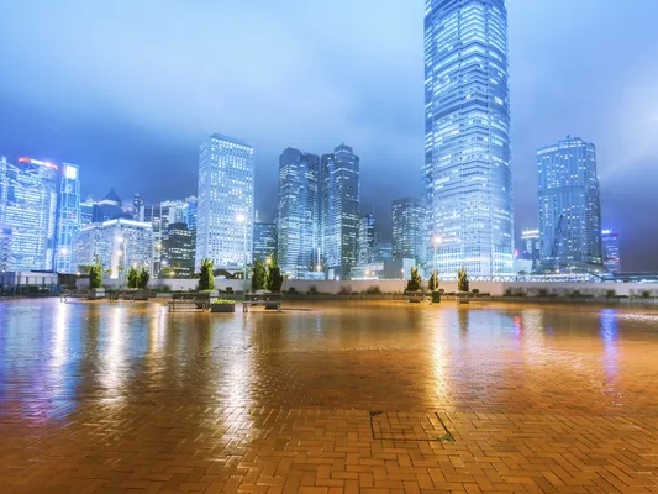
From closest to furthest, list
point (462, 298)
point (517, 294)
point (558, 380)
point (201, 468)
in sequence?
point (201, 468)
point (558, 380)
point (462, 298)
point (517, 294)

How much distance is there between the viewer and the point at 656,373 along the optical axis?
22.1 ft

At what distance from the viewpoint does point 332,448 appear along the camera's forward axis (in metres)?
3.74

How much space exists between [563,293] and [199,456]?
129 feet

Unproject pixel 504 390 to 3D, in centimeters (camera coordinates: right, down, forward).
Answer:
(253, 208, 577)

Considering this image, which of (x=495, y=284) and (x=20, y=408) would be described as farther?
(x=495, y=284)

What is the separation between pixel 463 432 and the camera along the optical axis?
4138 millimetres

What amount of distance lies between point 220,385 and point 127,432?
6.23 feet

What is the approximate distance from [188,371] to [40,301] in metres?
25.7

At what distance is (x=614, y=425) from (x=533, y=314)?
16.7 meters

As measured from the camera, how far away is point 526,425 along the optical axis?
4.38 metres

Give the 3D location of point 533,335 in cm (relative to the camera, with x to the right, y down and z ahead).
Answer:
(599, 259, 1166)

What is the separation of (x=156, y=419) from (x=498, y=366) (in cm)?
581

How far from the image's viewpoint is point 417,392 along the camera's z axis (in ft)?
18.7

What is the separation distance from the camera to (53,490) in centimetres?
302

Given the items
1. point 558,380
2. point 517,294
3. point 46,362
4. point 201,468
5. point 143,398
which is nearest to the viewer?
point 201,468

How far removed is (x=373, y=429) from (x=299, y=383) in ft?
6.96

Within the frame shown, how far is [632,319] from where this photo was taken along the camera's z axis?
677 inches

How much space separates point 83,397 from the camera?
541cm

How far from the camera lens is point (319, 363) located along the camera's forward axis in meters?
7.57

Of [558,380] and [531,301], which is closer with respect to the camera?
[558,380]

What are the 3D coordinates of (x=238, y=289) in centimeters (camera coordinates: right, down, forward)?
(-1022, 489, 4612)
